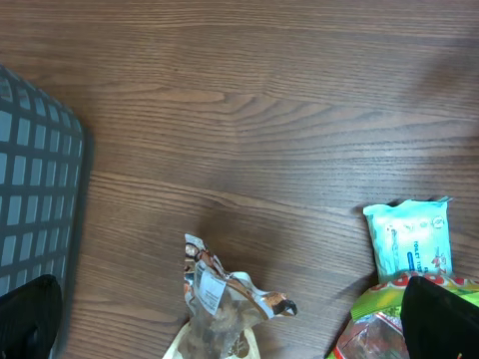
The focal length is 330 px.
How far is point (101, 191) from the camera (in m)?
0.425
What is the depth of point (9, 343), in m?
0.070
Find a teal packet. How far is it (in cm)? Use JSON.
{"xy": [408, 225], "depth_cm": 32.4}
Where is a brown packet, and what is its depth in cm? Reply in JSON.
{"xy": [231, 319], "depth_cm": 31.0}
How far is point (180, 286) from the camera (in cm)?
40.0
